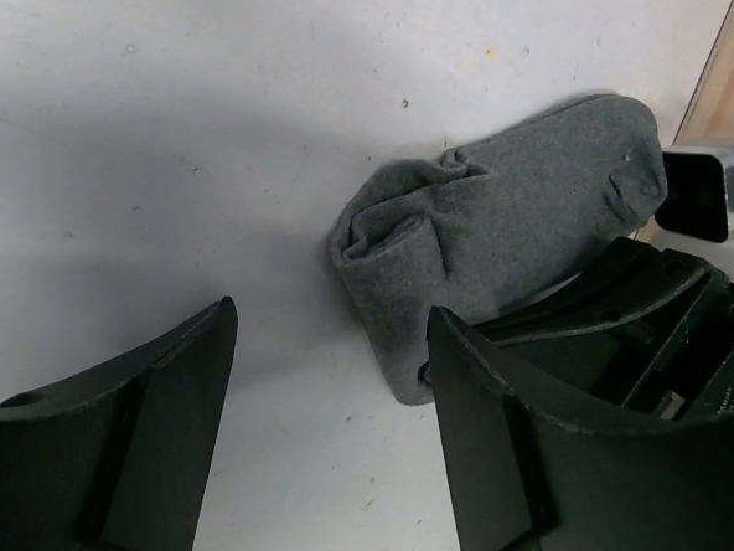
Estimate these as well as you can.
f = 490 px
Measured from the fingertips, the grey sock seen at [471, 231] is 79 mm away.
